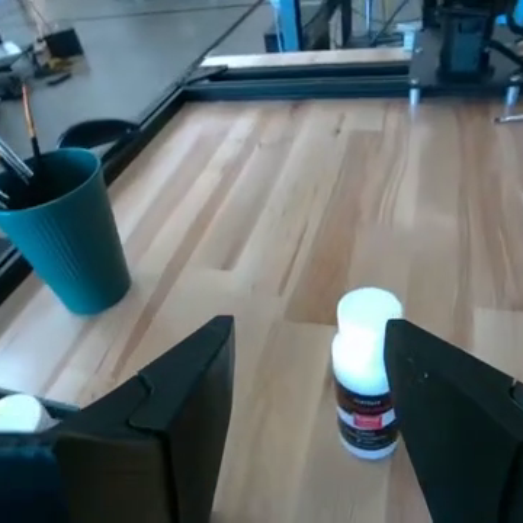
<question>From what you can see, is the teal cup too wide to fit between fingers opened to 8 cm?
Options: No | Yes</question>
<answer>No</answer>
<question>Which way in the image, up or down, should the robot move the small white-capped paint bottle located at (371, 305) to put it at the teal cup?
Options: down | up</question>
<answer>up</answer>
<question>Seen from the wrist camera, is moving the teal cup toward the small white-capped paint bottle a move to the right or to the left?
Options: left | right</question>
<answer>right</answer>
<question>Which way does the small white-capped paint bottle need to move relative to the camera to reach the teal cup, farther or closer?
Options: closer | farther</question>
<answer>farther</answer>
